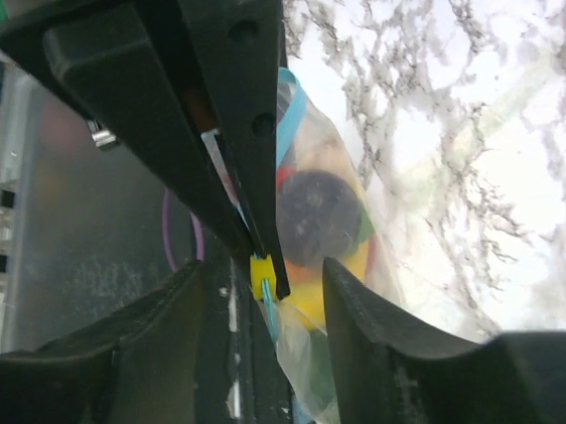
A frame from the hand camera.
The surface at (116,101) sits 9.1 cm from the camera.
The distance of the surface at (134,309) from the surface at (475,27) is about 49.6 cm.
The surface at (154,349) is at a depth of 8.3 cm.
